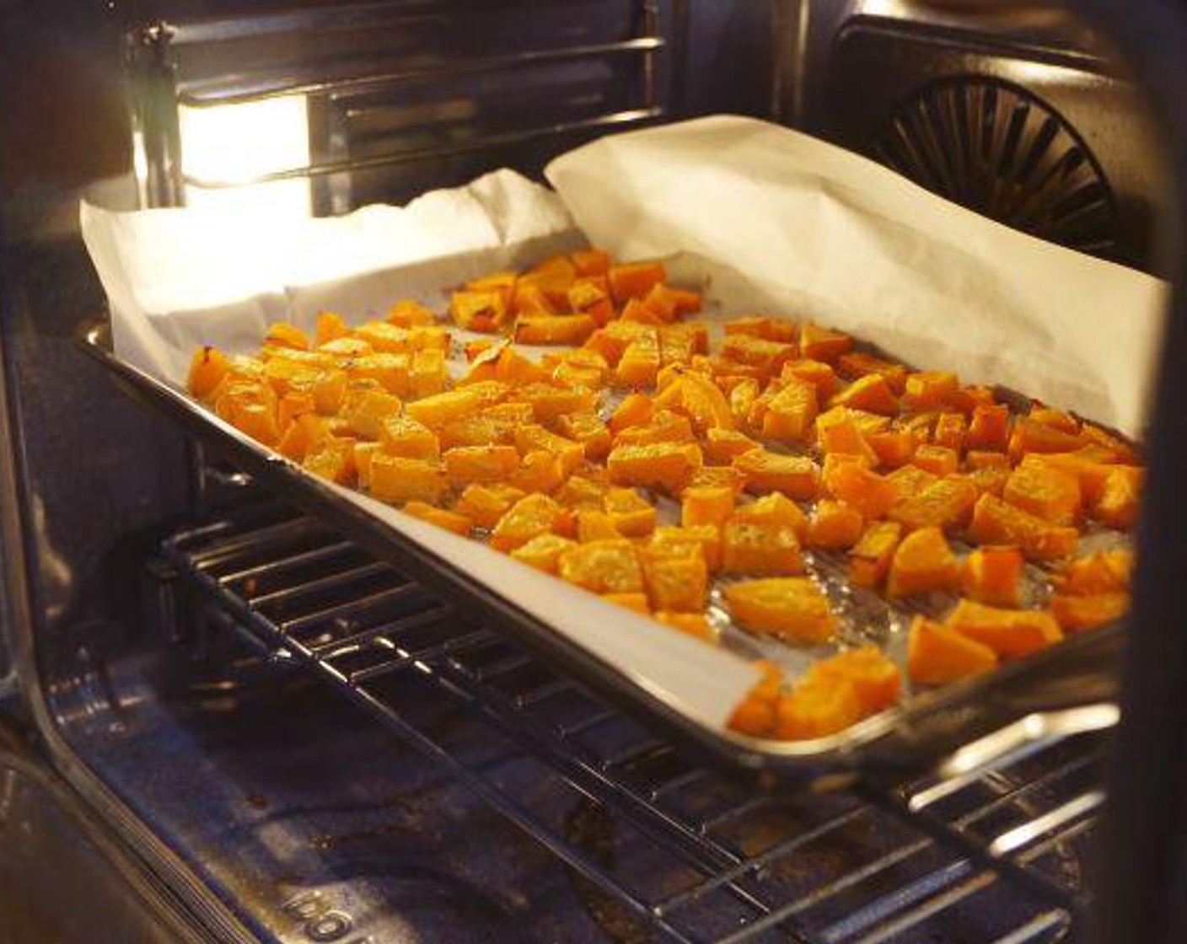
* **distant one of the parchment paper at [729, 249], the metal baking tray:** the parchment paper
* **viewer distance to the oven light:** 1.094 m
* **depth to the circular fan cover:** 1.057 m
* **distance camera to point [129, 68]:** 1.026 m
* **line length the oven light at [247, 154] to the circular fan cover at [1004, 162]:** 0.302 m
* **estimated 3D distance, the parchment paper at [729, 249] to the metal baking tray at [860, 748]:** 0.410 m
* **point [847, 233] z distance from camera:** 1.096 m
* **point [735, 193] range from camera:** 1.133 m
